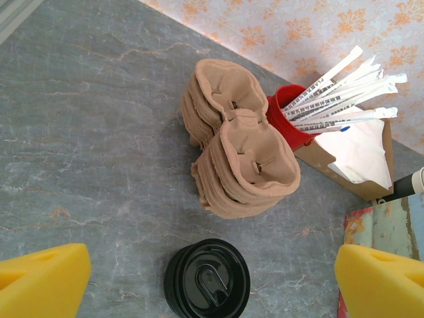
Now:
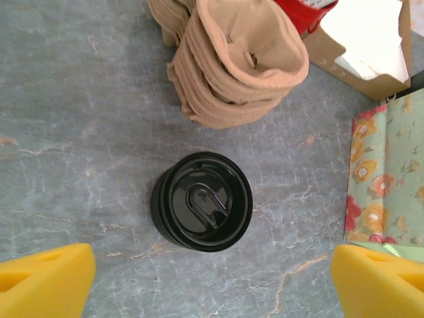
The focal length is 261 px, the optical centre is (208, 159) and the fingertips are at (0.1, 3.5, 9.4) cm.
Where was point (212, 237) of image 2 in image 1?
[213, 314]
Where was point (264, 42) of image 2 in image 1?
[267, 157]
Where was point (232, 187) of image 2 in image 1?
[234, 271]
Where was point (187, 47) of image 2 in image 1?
[210, 157]
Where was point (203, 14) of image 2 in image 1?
[224, 139]
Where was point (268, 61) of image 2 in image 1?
[269, 171]
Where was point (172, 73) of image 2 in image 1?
[195, 170]
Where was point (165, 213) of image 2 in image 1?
[178, 288]
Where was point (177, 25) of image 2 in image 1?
[203, 137]
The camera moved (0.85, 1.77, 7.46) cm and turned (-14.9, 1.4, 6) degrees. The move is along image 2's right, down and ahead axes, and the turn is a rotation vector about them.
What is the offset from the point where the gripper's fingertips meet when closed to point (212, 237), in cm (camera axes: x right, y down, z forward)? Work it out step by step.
Same point in image 1: (213, 314)
Lens distortion: small
Without the rotation = (213, 314) rotated by (14.9, -1.4, -6) degrees = (218, 232)
Shift in x = 218 − 212 = 6 px, too small to triangulate
Depth ≈ 24.1 cm
Right of the camera = (x − centre x) × depth / focal length = (212 − 208) × 24.1 / 261 = 0.4 cm
Down from the camera = (y − centre y) × depth / focal length = (237 − 159) × 24.1 / 261 = 7.2 cm
From the fingertips = (right, down, depth) − fingertips = (0.4, 7.2, 24.1) − (0.1, 3.5, 9.4) = (0.3, 3.7, 14.7) cm
Between the fingers? no
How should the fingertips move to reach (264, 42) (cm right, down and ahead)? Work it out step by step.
Same point in image 1: (267, 157)
Lens distortion: small
Without the rotation = (267, 157) rotated by (14.9, -1.4, -6) degrees = (258, 82)
Shift in y = 82 − 42 = 40 px
Pixels from centre = 82 − 159 = -77 px
Depth = (focal length × move down − pixels from centre × move ahead) / shift = (261 × 1.77 − (-77) × 7.46) / 40 = (461.97 − (-574.42)) / 40 = 1036.39 / 40 = 25.9 cm
Right of the camera = (x − centre x) × depth / focal length = (264 − 208) × 25.9 / 261 = 5.6 cm
Down from the camera = (y − centre y) × depth / focal length = (42 − 159) × 25.9 / 261 = -11.6 cm
From the fingertips = (right, down, depth) − fingertips = (5.6, -11.6, 25.9) − (0.1, 3.5, 9.4) = (5.5, -15.1, 16.5) cm
Between the fingers? no
